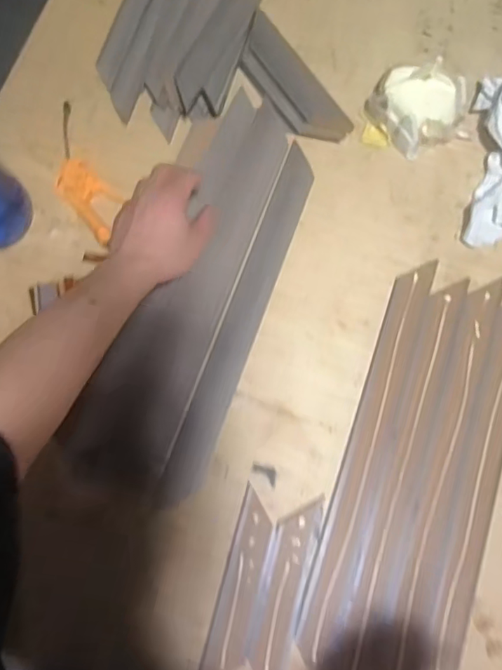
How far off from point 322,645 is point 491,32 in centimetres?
89.3

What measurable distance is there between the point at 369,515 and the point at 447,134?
526mm

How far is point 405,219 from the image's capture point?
2.376 ft

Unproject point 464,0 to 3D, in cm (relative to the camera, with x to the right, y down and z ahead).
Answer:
(33.3, -52.3, 82.0)

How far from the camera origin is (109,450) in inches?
23.96

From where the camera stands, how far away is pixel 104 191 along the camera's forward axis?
0.710m

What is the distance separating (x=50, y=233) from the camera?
701mm

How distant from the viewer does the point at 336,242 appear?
70.9 centimetres

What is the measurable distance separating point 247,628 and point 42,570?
24.7 cm

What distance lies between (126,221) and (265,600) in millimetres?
444

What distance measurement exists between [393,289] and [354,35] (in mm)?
407

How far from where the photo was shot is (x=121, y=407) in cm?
60.7

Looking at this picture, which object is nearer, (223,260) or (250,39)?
(223,260)

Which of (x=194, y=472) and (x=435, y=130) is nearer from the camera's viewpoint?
(x=194, y=472)

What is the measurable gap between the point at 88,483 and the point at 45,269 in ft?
0.951

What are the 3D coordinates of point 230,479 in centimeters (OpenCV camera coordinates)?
(-2.6, 17.5, 63.1)

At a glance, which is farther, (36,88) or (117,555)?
(36,88)

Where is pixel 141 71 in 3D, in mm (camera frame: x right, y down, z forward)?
(-158, -379, 741)

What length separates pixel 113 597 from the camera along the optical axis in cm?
60.1

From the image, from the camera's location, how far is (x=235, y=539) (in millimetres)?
612

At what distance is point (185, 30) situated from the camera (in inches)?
29.15
